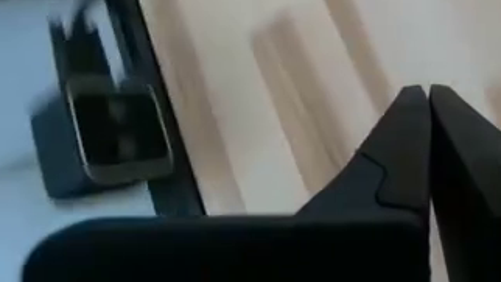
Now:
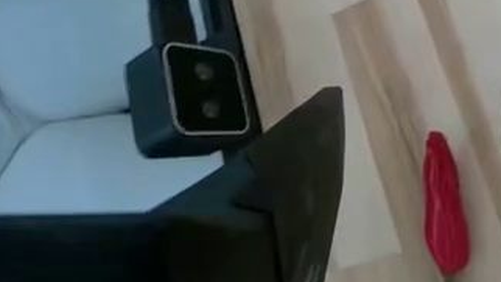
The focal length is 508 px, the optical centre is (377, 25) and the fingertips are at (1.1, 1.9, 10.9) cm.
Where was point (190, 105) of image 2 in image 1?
[105, 148]
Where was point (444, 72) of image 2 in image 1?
[362, 83]
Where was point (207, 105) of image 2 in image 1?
[123, 143]
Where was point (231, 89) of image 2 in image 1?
[149, 123]
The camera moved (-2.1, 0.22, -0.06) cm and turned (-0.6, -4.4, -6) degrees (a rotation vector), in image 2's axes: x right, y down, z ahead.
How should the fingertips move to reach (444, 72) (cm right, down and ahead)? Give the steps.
In image 1: (362, 83)
Lens distortion: small
With the camera's turn undone = (362, 83) rotated by (0.6, 4.4, 6) degrees = (395, 78)
Disparity in x = 395 - 444 = -49 px
Pixels from centre = 395 - 377 = 18 px
Depth = (focal length * move right - pixels from centre * move ahead) / disparity = (508 * (-2.1) - 18 * (-0.06)) / (-49) = (-1066.8 - (-1.08)) / (-49) = -1065.72 / (-49) = 21.7 cm
Right of the camera = (x - centre x) * depth / focal length = (444 - 377) * 21.7 / 508 = 2.9 cm
Down from the camera = (y - centre y) * depth / focal length = (72 - 25) * 21.7 / 508 = 2.0 cm
From the fingertips = (right, down, depth) - fingertips = (2.9, 2.0, 21.7) - (1.1, 1.9, 10.9) = (1.8, 0.1, 10.8) cm
Is that point where the fingertips would close? no
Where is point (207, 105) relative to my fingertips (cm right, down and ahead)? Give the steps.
In image 1: (123, 143)
Lens distortion: small
With the camera's turn undone = (123, 143) rotated by (0.6, 4.4, 6) degrees = (160, 109)
Disparity in x = 160 - 207 = -47 px
Pixels from centre = 160 - 377 = -217 px
Depth = (focal length * move right - pixels from centre * move ahead) / disparity = (508 * (-2.1) - (-217) * (-0.06)) / (-47) = (-1066.8 - 13.02) / (-47) = -1079.82 / (-47) = 23.0 cm
Right of the camera = (x - centre x) * depth / focal length = (207 - 377) * 23.0 / 508 = -7.7 cm
Down from the camera = (y - centre y) * depth / focal length = (105 - 25) * 23.0 / 508 = 3.6 cm
From the fingertips = (right, down, depth) - fingertips = (-7.7, 3.6, 23.0) - (1.1, 1.9, 10.9) = (-8.8, 1.7, 12.1) cm
Is that point where the fingertips would close? no
